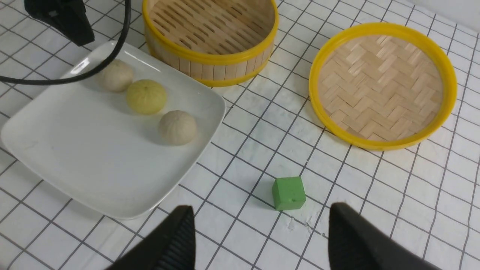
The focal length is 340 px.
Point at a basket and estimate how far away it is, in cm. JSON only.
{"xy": [210, 36], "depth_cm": 58.6}
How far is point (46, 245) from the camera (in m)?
0.402
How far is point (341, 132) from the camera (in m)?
0.531
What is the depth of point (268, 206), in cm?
46.5
